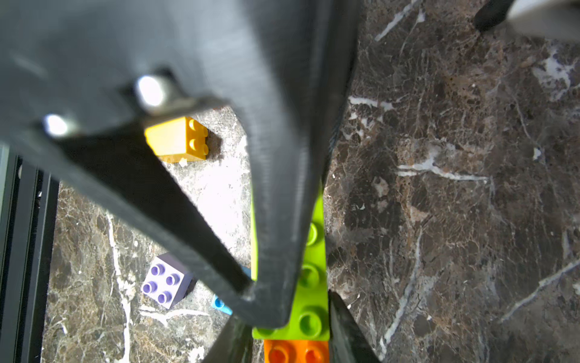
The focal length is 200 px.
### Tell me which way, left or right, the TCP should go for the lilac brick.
left

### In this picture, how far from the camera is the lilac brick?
approx. 17.6 centimetres

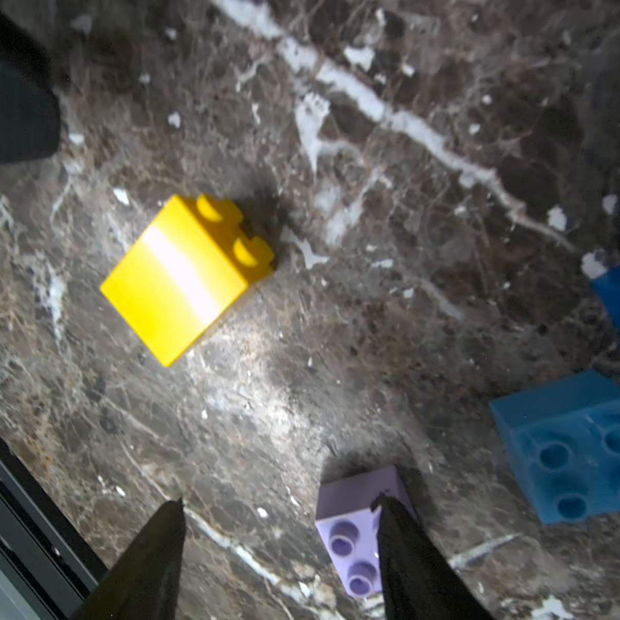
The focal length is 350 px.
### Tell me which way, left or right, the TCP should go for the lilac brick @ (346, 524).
right

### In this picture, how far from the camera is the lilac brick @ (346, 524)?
approx. 12.3 centimetres

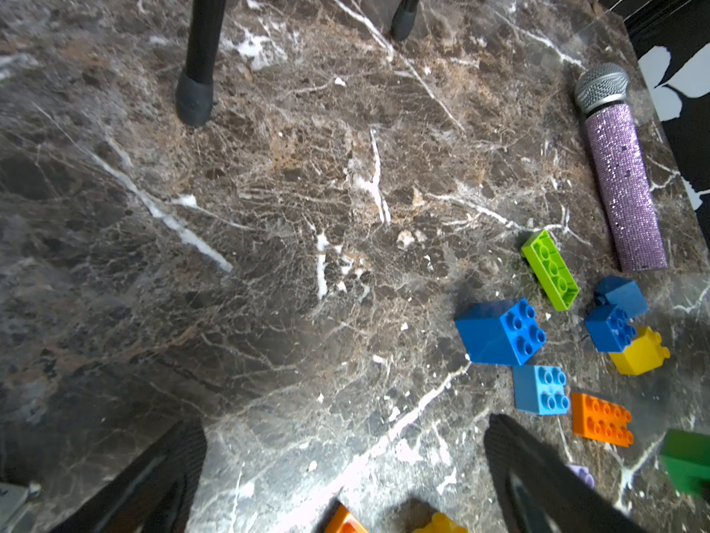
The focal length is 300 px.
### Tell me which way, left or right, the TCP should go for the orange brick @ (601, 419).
right

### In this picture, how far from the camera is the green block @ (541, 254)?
approx. 26.8 centimetres

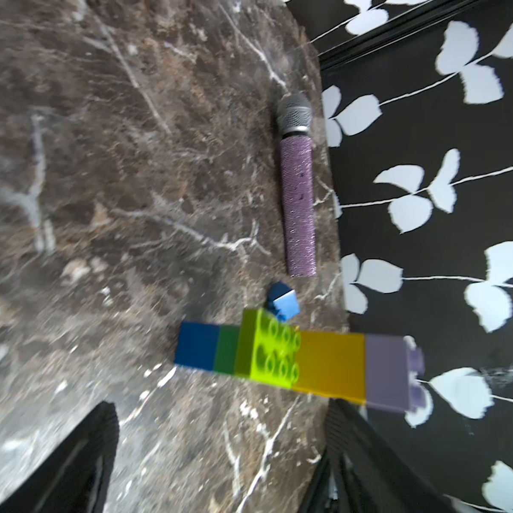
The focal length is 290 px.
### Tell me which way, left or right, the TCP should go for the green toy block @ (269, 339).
right

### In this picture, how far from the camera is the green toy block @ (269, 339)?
approx. 14.6 centimetres

